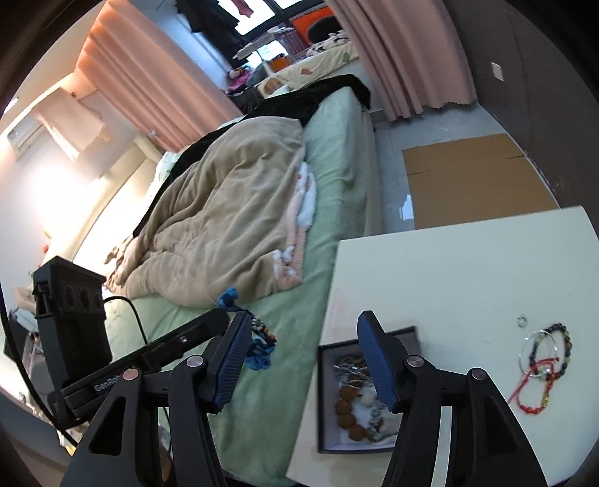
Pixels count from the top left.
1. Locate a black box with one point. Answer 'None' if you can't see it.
(407,330)
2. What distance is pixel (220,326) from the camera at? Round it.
16 cm
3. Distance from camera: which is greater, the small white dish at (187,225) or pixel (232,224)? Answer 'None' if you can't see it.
None
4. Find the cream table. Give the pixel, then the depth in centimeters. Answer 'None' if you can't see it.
(449,262), 26 cm
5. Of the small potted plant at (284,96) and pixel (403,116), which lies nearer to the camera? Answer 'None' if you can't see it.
None
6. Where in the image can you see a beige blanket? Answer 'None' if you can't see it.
(232,209)
